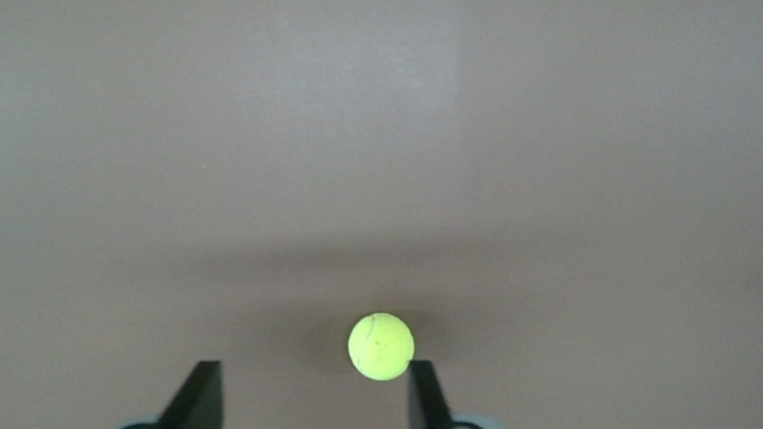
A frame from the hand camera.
how far is the tennis ball in front of gripper along the direction its pointing
31.4 centimeters
Work out how far left or right the tennis ball is from the claw.
right: 4.4 centimeters
